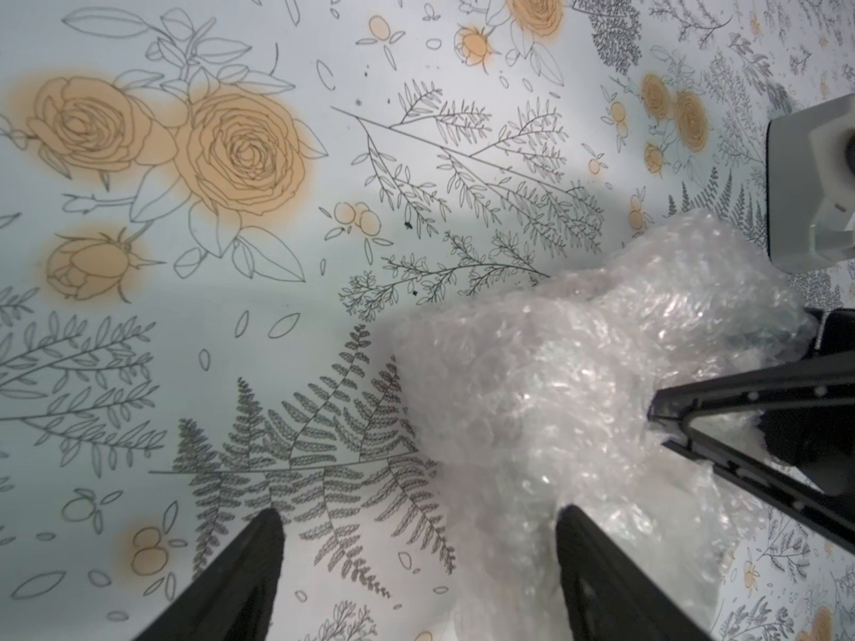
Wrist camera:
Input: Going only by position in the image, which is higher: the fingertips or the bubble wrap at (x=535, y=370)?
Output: the bubble wrap at (x=535, y=370)
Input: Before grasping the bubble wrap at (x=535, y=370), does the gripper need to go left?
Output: no
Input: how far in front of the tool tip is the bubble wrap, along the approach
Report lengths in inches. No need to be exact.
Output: approx. 1 in
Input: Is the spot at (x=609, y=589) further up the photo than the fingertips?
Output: no
